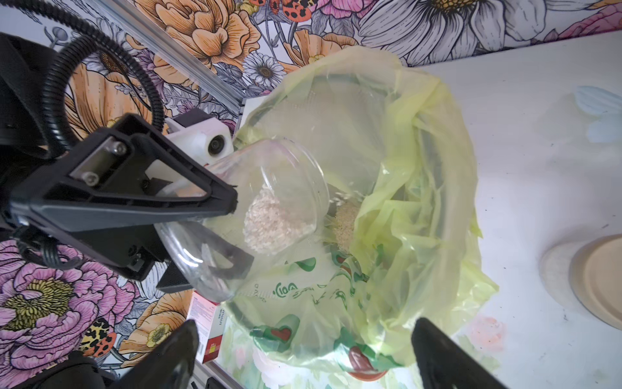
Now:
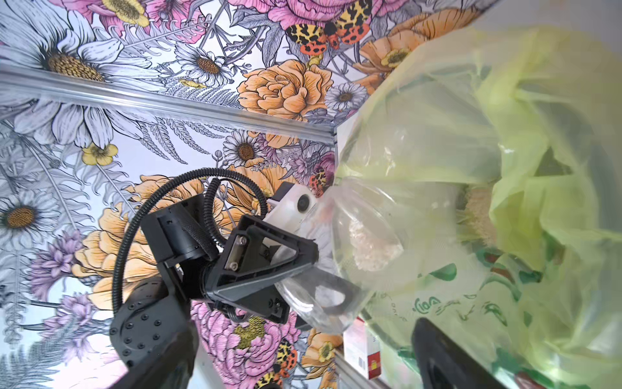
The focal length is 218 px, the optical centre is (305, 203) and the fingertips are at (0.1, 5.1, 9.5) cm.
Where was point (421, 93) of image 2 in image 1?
[343, 91]
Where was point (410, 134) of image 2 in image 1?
[320, 128]
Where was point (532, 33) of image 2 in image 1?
[434, 81]
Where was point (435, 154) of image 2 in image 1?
[331, 157]
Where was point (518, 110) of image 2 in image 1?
[410, 135]
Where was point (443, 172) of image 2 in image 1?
[331, 176]
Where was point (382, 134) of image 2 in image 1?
[296, 115]
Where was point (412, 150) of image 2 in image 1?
[316, 143]
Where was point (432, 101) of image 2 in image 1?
[349, 103]
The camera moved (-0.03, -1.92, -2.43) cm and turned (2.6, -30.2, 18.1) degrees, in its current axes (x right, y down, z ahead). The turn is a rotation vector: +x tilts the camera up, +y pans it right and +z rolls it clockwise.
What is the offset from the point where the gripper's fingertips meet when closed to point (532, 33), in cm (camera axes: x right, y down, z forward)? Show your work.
In image 1: (434, 81)
Lens distortion: small
Corrected for the turn = (434, 81) rotated by (-2.6, 30.2, -18.1) degrees = (584, -51)
Parallax in y = -51 - 33 = -84 px
Pixels from centre = -51 - 203 = -254 px
Depth = (focal length × move down - pixels from centre × move ahead) / parallax = (218 × (-1.92) - (-254) × (-2.43)) / (-84) = (-418.56 - 617.22) / (-84) = -1035.78 / (-84) = 12.3 cm
Right of the camera ≈ 12.8 cm
Down from the camera ≈ -8.9 cm
Offset = (right, down, depth) - fingertips = (12.8, -8.9, 12.3) - (0.1, 5.1, 9.5) = (12.7, -14.0, 2.8) cm
Between the fingers? no
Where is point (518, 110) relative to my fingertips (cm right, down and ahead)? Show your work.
In image 1: (410, 135)
Lens distortion: small
Corrected for the turn = (410, 135) rotated by (-2.6, 30.2, -18.1) degrees = (568, 45)
Parallax in y = 45 - 110 = -65 px
Pixels from centre = 45 - 203 = -158 px
Depth = (focal length × move down - pixels from centre × move ahead) / parallax = (218 × (-1.92) - (-158) × (-2.43)) / (-65) = (-418.56 - 383.94) / (-65) = -802.5 / (-65) = 12.3 cm
Right of the camera ≈ 12.1 cm
Down from the camera ≈ -4.9 cm
Offset = (right, down, depth) - fingertips = (12.1, -4.9, 12.3) - (0.1, 5.1, 9.5) = (12.0, -10.0, 2.8) cm
Between the fingers? no
